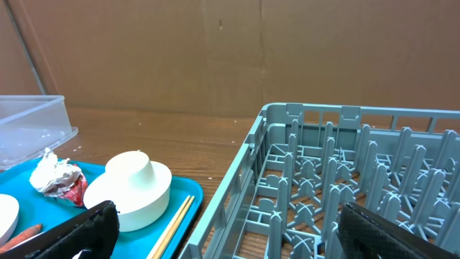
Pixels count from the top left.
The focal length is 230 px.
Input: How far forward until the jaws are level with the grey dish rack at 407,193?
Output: That'd be 0.183 meters.
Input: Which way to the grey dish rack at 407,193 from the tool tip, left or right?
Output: Confirmed: right.
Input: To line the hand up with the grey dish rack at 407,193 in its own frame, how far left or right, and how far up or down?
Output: Go 0.247 meters to the right and 0.144 meters down.
